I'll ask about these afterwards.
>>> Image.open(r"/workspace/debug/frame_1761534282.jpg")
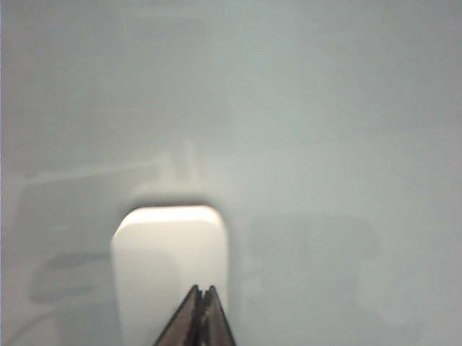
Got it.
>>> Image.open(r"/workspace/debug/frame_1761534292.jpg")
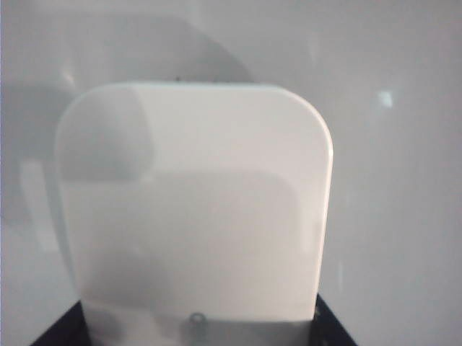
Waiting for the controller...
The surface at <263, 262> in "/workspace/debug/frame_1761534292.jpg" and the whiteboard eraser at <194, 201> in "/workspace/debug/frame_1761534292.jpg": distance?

0.023m

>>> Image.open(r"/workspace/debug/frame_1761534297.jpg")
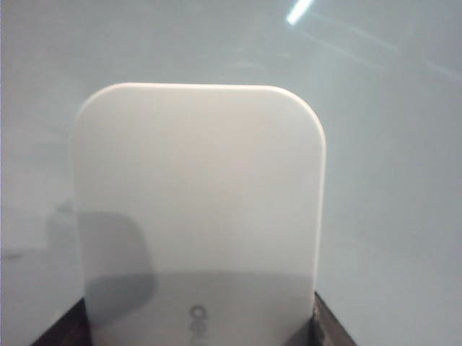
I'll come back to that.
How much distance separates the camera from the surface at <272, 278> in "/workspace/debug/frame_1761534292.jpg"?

0.084m

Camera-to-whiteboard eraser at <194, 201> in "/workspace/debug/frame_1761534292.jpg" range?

0.079m

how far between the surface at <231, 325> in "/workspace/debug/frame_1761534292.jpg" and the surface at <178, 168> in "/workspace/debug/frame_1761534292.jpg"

0.044m

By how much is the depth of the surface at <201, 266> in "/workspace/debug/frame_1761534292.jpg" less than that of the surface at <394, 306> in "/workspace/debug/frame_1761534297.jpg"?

0.201m

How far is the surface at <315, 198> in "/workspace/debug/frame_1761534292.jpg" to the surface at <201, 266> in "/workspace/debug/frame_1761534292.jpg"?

0.033m

